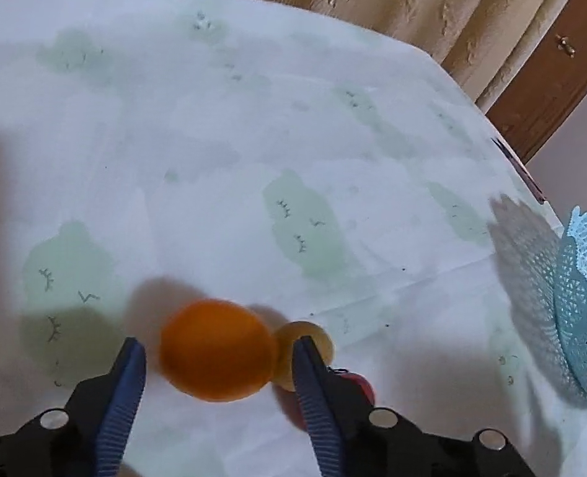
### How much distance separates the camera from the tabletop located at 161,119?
207 mm.

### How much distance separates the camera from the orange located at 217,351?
118 mm.

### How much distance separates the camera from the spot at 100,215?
157 mm.

